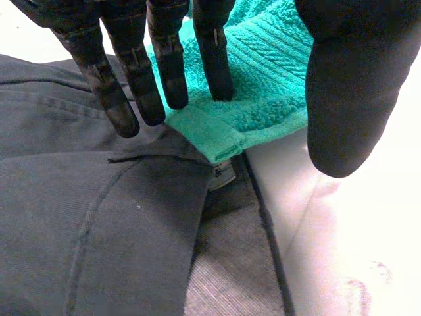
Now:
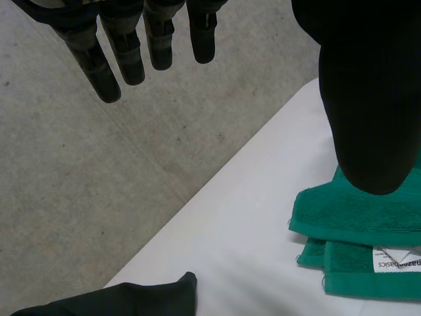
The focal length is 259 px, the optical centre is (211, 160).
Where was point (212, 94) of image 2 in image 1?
out of view
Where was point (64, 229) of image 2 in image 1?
out of view
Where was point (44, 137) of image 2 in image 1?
out of view
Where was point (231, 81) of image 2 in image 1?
out of view
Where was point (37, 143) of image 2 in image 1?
out of view
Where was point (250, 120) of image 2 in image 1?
out of view
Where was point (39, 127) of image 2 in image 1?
out of view
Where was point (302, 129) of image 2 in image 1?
out of view
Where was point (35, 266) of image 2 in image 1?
out of view
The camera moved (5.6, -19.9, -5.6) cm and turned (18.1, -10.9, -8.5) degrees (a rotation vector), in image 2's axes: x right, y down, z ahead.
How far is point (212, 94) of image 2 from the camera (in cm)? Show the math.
In image 1: out of view, so can't triangulate
Estimated depth ≈ 79.2 cm
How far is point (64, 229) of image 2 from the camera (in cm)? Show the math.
In image 1: out of view, so can't triangulate
Estimated depth ≈ 59.4 cm
